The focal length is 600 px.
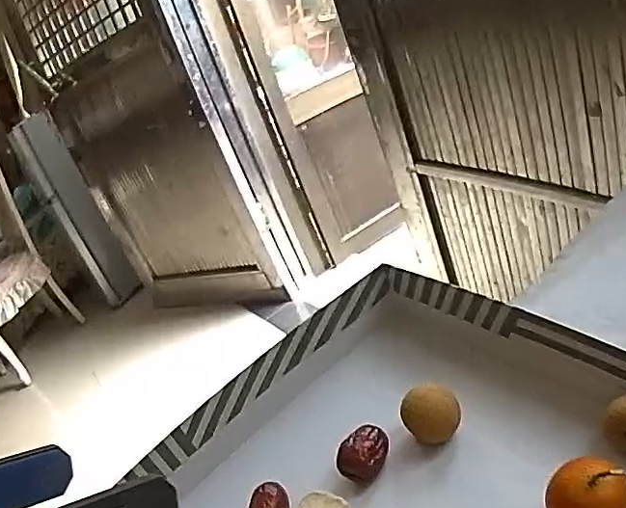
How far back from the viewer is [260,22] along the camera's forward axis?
5.927 feet

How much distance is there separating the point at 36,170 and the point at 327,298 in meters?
1.458

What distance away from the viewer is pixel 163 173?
81.63 inches

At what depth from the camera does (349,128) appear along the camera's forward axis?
2.064 metres

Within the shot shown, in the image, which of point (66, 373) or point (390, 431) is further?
point (66, 373)

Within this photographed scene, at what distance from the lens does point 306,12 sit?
1886 millimetres

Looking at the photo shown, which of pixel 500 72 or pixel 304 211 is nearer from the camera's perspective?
pixel 500 72

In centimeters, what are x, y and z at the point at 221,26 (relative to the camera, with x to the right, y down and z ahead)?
(-31.5, -71.1, 174.4)

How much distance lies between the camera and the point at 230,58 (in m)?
1.785

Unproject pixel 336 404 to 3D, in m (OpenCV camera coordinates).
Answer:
(0.012, 0.079, 0.306)

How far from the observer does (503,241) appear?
1048mm

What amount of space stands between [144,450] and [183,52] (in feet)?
3.863

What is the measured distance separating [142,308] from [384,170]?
120.5 cm

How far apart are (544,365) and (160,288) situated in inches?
91.67

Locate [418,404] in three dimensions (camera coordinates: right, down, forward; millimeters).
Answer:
(46, 66, 251)

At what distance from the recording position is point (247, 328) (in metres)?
2.039

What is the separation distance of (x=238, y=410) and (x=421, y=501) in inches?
4.58

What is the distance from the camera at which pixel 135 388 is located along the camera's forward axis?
2047mm

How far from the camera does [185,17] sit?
1675 mm

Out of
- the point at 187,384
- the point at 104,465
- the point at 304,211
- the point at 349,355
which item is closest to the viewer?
the point at 349,355

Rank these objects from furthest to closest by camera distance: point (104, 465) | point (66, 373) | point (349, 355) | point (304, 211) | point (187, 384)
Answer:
point (66, 373) → point (304, 211) → point (187, 384) → point (104, 465) → point (349, 355)

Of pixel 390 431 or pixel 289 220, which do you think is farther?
pixel 289 220

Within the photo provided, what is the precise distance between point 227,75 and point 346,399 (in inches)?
64.79
